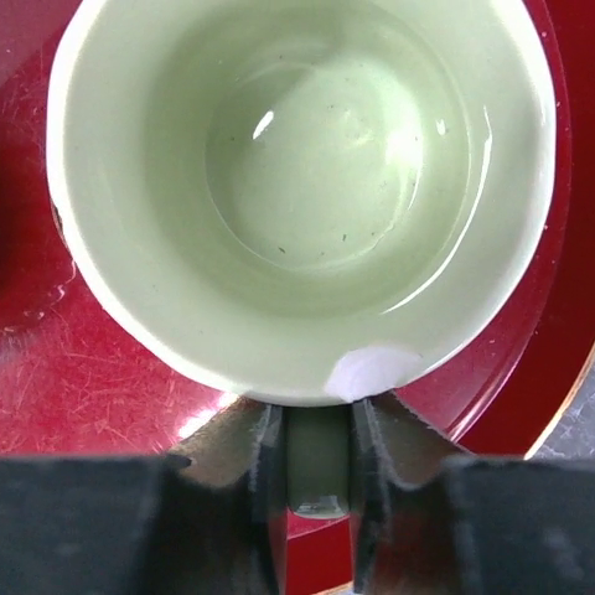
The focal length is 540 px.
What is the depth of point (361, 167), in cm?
15.0
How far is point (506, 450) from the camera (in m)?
0.183
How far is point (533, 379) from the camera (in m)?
0.184
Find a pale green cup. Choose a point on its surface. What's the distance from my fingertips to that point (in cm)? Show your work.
Where the fingertips would meet: at (320, 359), depth ≈ 15.0 cm
Pale green cup: at (300, 143), depth ≈ 15.0 cm
Ahead = object depth − fingertip depth = 15.0 − 15.0 = 0.0 cm
Right of the fingertips ≈ -0.6 cm
Down from the fingertips ≈ -6.1 cm
Total distance = √(ahead² + right² + down²) = √(0.0² + (-0.6)² + (-6.1)²) = 6.1 cm
